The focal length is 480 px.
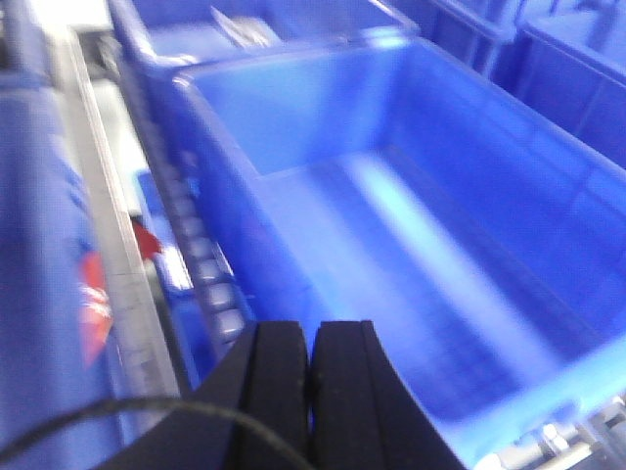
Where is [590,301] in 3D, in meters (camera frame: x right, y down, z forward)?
(0.287, 0.086, 0.486)

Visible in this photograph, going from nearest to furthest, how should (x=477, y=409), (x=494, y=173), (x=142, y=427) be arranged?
(x=142, y=427)
(x=477, y=409)
(x=494, y=173)

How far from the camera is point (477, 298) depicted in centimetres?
51.9

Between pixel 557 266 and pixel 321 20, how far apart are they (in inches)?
19.20

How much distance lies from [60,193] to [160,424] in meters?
0.329

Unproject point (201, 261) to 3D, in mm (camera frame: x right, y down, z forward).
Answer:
(-104, 50, 502)

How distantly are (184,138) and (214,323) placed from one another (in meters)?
0.199

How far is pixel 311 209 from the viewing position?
23.50 inches

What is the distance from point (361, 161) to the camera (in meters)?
0.654

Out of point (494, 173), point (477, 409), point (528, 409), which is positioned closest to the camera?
point (528, 409)

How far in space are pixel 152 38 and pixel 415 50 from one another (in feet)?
1.531

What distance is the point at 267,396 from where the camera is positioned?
8.7 centimetres

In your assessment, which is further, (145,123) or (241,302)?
(145,123)

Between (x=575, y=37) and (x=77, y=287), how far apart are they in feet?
2.325

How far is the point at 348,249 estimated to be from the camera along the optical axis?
22.02 inches

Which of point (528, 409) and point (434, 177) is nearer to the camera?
point (528, 409)

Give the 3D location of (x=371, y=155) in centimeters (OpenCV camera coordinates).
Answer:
(9.5, -8.1, 66.2)

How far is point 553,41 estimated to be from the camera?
2.072ft

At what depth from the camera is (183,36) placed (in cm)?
84.3

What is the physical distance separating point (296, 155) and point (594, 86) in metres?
0.378

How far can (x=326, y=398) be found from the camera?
84 mm

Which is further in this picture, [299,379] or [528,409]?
[528,409]

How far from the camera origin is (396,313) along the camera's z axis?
0.502 meters
